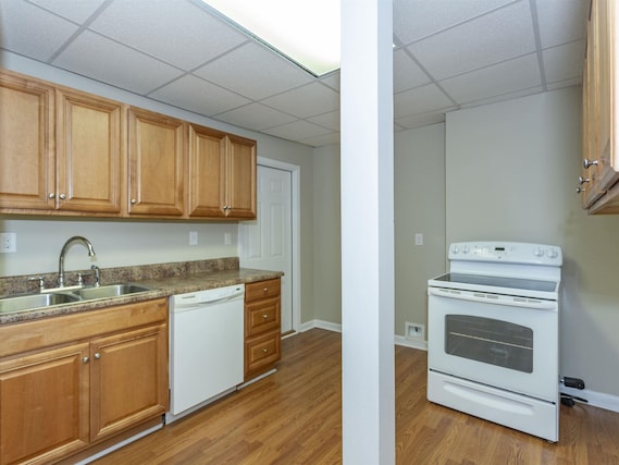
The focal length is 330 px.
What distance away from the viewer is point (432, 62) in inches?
81.9

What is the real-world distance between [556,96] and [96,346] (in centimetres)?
359

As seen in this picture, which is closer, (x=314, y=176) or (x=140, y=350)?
(x=140, y=350)

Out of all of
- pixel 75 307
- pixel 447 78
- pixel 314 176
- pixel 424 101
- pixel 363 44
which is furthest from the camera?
pixel 314 176

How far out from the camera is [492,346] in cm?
220

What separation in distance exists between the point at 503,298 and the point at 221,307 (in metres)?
1.92

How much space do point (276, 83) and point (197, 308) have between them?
1685 millimetres

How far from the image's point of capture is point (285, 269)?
3.95 m

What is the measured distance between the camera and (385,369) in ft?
3.35

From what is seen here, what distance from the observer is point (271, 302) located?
2.87 m

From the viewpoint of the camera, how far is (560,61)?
2.08m

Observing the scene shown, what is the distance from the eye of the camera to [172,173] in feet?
7.92

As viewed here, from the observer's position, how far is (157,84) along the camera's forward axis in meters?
2.33

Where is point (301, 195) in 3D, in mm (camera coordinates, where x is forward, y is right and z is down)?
(4104, -99, -464)

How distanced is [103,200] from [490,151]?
9.86 ft

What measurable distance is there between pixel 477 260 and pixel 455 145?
1077 millimetres

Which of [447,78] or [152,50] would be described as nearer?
[152,50]

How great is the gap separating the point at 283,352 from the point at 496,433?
77.5 inches

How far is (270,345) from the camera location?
9.34 feet

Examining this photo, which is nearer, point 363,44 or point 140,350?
point 363,44

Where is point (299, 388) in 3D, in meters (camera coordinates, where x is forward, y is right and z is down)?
(2.65, -0.08, 1.26)

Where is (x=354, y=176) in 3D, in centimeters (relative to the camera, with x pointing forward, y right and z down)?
(102, 14, -17)

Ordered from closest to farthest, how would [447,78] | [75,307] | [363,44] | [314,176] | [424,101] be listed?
[363,44] < [75,307] < [447,78] < [424,101] < [314,176]
